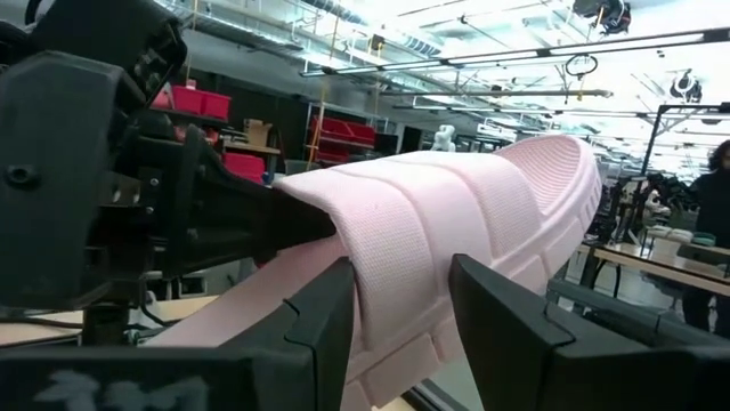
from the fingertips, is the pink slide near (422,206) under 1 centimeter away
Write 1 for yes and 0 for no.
0
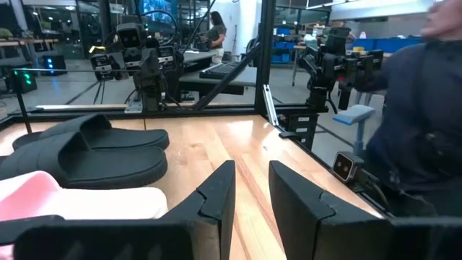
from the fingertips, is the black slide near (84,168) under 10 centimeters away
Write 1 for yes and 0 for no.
0
